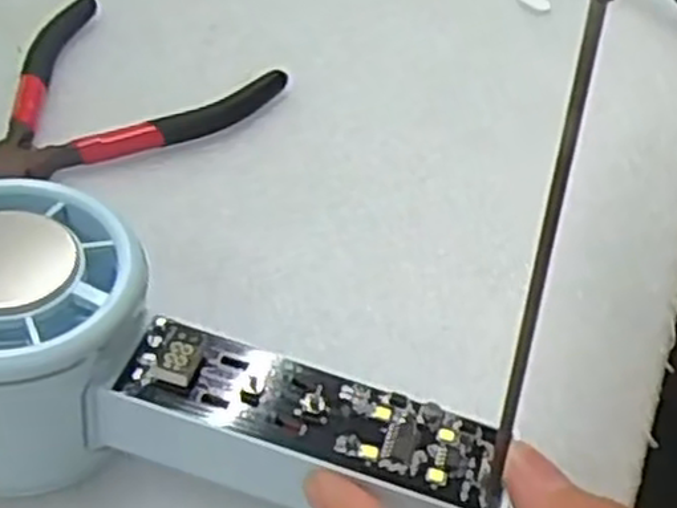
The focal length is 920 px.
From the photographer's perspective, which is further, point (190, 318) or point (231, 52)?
point (231, 52)

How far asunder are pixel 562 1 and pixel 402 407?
25.5 cm

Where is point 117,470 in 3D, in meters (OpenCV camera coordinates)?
(-0.056, 0.055, 0.240)

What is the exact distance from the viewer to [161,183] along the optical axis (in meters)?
0.321

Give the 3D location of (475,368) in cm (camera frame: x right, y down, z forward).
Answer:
(4.0, 3.3, 26.8)

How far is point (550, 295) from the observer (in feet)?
0.947

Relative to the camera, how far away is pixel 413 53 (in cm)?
38.5

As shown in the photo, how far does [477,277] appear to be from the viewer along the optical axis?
0.960 ft

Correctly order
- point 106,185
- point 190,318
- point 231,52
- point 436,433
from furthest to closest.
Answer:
point 231,52, point 106,185, point 190,318, point 436,433

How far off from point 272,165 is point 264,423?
0.137 m

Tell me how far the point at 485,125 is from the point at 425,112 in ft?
0.078

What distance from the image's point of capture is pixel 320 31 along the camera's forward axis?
39.3 centimetres

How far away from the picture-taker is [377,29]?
1.301ft

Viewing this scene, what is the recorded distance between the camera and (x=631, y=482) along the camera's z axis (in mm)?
247

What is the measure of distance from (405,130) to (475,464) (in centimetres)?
16.3

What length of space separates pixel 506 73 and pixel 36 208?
0.690ft

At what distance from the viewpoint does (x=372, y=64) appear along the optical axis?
1.239ft

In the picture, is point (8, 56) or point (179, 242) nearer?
point (179, 242)

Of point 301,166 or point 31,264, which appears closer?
point 31,264

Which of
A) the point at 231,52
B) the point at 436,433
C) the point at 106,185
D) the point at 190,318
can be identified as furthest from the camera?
the point at 231,52

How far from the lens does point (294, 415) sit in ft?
0.709

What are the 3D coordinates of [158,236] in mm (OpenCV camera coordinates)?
(-57, -6, 301)
